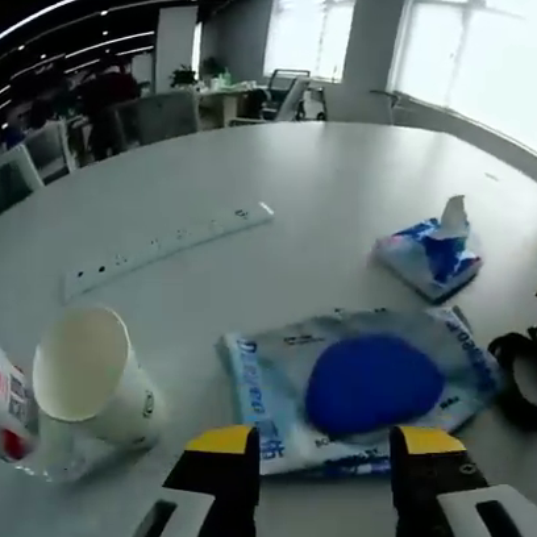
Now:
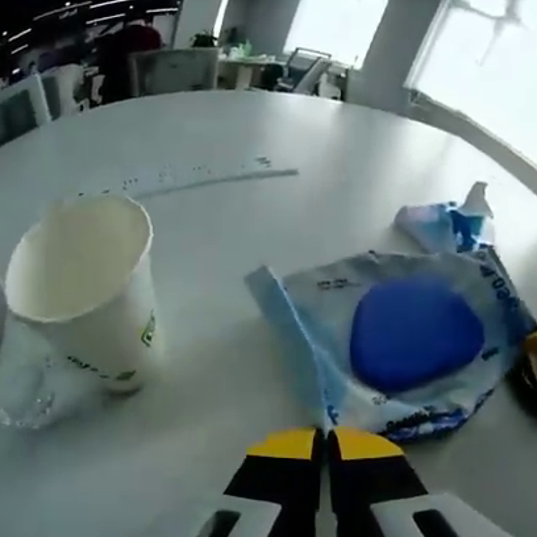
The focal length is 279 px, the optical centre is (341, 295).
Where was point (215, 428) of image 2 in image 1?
hidden
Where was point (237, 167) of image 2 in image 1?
[222, 219]
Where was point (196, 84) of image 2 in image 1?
[182, 125]
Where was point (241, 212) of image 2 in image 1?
[228, 268]
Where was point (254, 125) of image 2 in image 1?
[236, 167]
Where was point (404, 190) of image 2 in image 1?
[391, 210]
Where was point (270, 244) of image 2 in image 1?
[258, 297]
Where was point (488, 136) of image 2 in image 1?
[480, 126]
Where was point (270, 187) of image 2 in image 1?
[254, 235]
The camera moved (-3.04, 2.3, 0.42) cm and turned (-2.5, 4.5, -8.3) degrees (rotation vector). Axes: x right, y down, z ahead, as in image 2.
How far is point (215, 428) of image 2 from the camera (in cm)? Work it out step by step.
Match in image 1: hidden, so can't triangulate
Depth by eye ≈ 13.0 cm
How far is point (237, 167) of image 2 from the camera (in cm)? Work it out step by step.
Match in image 1: (222, 219)
Lens distortion: too large to triangulate
Depth by eye ≈ 28.9 cm
